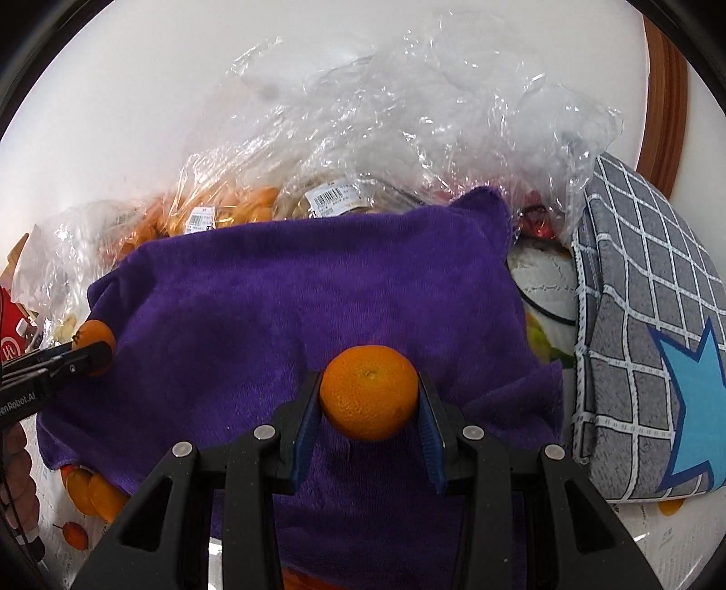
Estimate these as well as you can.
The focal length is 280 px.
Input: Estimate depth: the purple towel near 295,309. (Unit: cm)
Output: 18.7
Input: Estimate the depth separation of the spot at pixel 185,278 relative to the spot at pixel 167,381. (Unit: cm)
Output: 7.2
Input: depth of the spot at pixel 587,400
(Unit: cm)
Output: 10.4
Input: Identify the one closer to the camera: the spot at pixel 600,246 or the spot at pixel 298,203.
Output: spot at pixel 600,246
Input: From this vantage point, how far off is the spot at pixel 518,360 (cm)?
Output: 11.2
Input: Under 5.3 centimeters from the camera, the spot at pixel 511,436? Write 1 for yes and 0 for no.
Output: 0
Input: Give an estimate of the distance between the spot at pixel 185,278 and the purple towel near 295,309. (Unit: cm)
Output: 13.2
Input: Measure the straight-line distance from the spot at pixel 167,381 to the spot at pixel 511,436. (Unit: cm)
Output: 20.3
